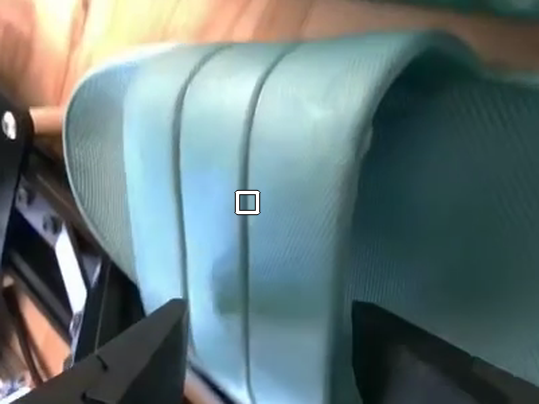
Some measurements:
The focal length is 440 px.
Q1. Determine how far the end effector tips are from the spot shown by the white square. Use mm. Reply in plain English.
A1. The fingertips are 34 millimetres from the spot shown by the white square.

